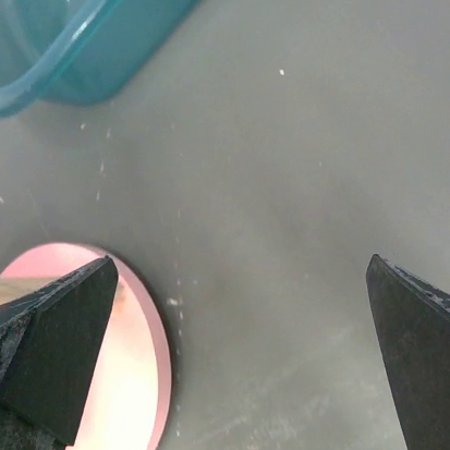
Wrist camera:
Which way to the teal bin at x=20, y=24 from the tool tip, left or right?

left

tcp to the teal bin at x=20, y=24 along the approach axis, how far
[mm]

294

